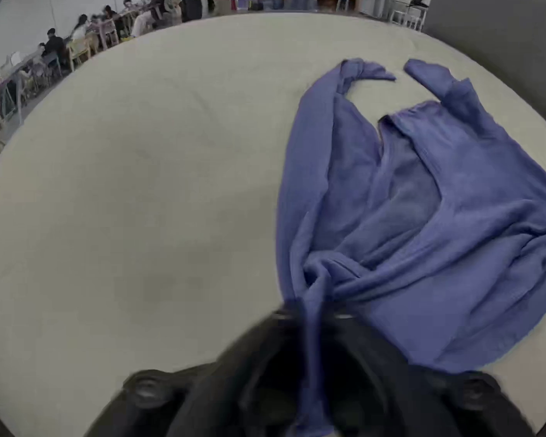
**Compute the depth of point column 137, row 176 in camera coordinates. [m] Just the number.**
0.194

**Compute the depth of point column 262, row 31 in camera coordinates. [m] Just the number.**
0.485

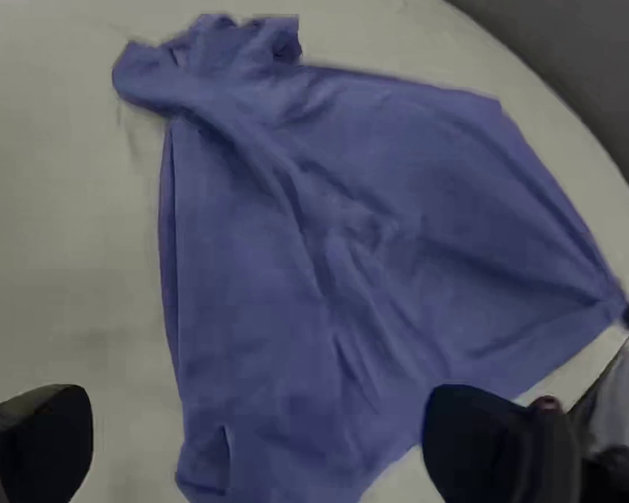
**Compute the depth of point column 386, row 289 in camera coordinates. [m] Just the number.**
0.226

**Compute the depth of point column 293, row 48 in camera coordinates. [m] Just the number.**
0.330

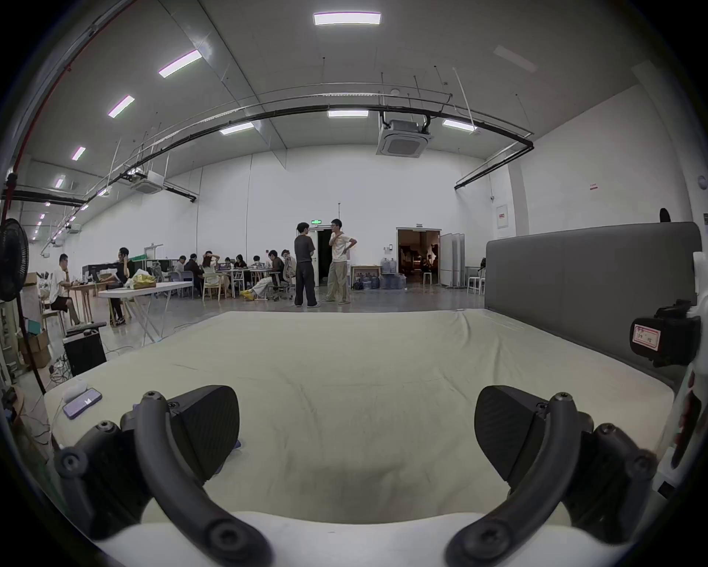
**Compute the depth of point column 221, row 152 in camera coordinates. [m] Just the number.**
6.050

**Compute the depth of point column 403, row 216 in camera coordinates. [m] Just the number.**
7.052

